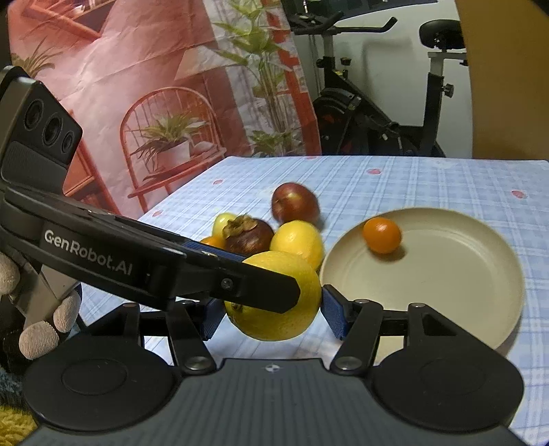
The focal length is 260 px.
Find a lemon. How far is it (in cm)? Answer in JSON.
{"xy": [298, 237], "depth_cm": 23.7}
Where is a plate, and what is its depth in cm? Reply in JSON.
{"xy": [450, 262], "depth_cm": 20.2}
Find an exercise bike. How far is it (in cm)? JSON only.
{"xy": [353, 126], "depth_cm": 110.5}
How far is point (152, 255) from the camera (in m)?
0.072
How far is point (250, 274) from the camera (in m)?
0.096
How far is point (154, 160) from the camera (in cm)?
89.1
